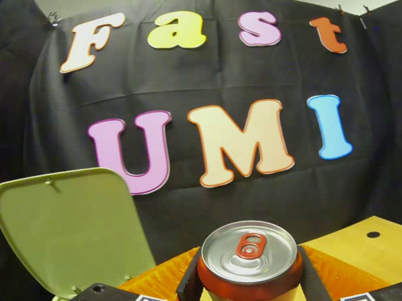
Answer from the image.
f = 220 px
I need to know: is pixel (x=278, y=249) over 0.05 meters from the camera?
yes

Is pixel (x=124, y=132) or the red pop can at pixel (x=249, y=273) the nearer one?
red pop can at pixel (x=249, y=273)

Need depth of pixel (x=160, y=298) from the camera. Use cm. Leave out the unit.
6.9

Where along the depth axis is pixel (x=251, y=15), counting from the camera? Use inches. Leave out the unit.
27.7

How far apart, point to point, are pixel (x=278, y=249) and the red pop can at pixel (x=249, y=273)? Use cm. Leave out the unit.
2.2

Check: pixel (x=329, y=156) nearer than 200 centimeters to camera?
yes

